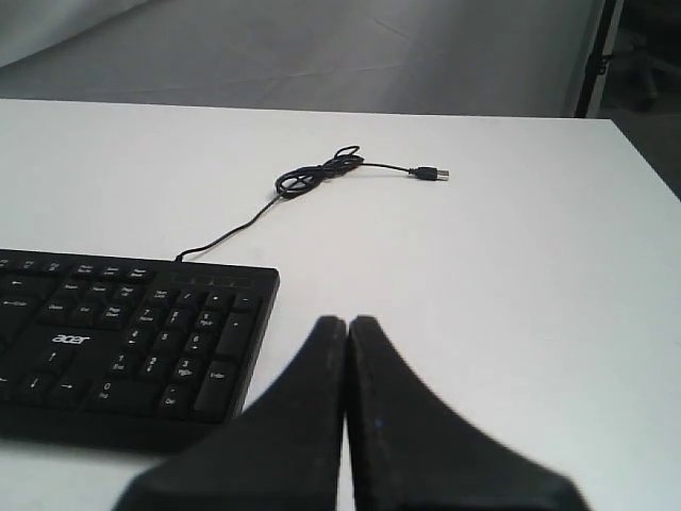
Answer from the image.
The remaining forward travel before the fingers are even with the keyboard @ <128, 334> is 17 cm.
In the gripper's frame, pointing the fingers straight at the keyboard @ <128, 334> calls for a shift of 13 cm left and 9 cm down.
